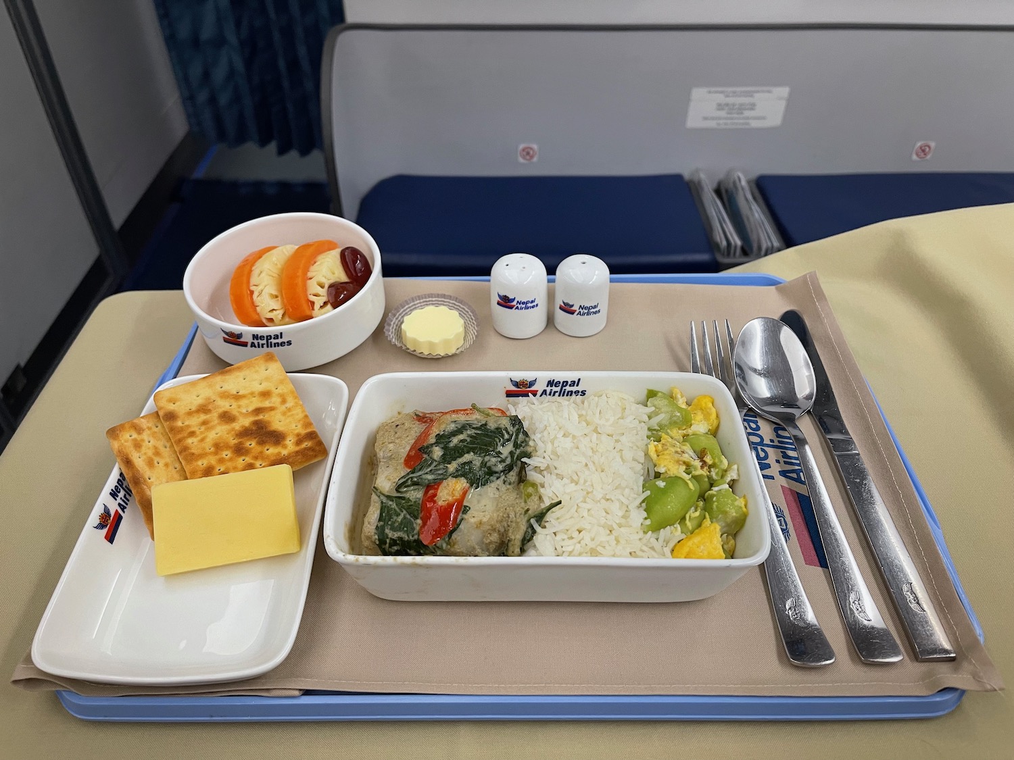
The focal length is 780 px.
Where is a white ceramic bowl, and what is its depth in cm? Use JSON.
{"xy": [524, 571], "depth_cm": 32.4}
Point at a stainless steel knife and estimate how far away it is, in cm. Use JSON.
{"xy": [875, 517], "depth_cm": 37.5}
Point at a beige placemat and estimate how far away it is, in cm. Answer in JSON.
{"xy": [616, 636], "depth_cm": 34.3}
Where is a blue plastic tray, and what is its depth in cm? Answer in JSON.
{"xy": [525, 706], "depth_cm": 32.9}
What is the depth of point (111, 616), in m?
0.34
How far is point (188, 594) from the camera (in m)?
0.35
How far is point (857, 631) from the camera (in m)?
0.34
